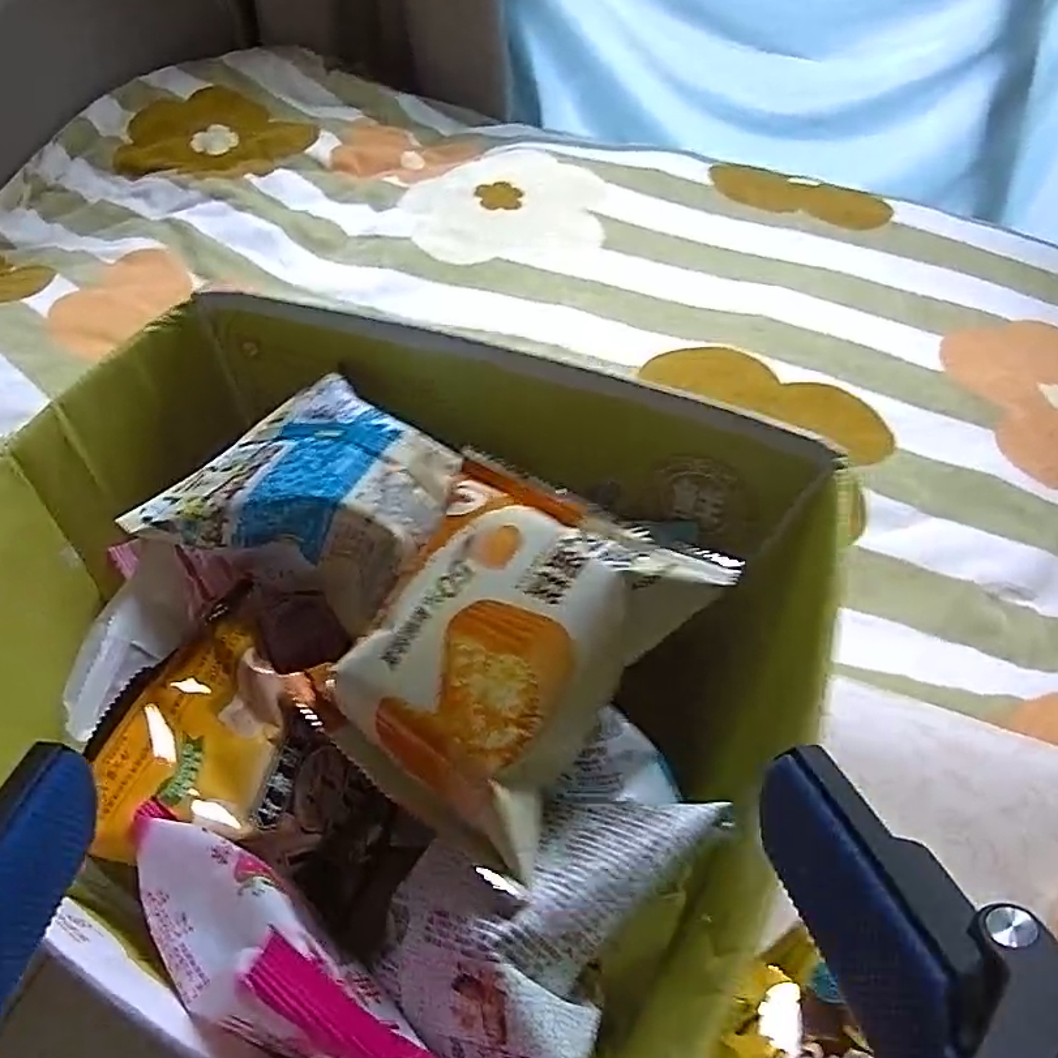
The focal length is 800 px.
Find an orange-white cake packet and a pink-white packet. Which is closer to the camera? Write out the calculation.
Orange-white cake packet: pixel (496, 659), depth ≈ 21.6 cm
Pink-white packet: pixel (213, 959), depth ≈ 18.6 cm
Depths: 18.6 < 21.6
Closer to the camera: pink-white packet
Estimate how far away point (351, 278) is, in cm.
93.5
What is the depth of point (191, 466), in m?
0.395
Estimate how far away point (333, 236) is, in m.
1.002
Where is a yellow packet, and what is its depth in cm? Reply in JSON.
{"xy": [192, 741], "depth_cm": 25.5}
